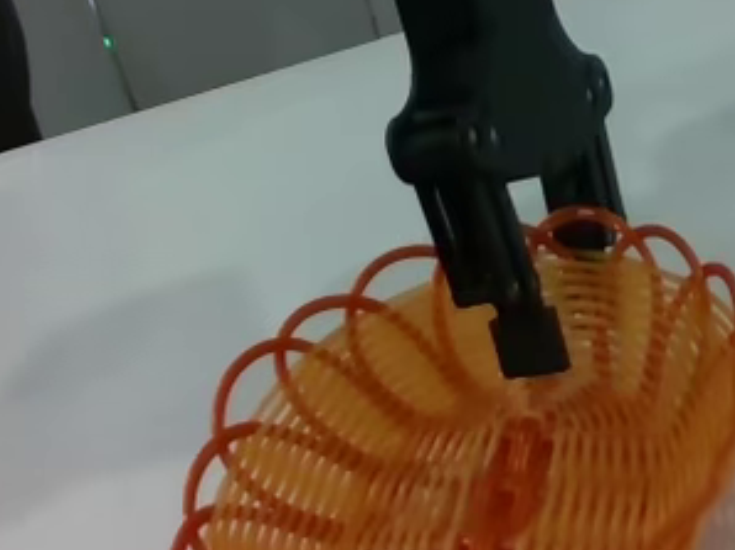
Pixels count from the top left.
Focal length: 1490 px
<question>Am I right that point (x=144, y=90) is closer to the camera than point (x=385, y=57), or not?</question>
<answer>No.</answer>
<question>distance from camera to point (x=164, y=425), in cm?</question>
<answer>51.0 cm.</answer>
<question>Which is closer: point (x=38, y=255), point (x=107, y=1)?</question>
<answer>Point (x=38, y=255).</answer>
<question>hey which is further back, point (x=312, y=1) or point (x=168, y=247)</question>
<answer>Point (x=312, y=1).</answer>
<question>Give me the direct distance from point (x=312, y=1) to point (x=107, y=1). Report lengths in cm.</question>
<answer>28.1 cm.</answer>
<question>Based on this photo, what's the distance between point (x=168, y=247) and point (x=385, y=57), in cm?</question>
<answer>18.8 cm.</answer>
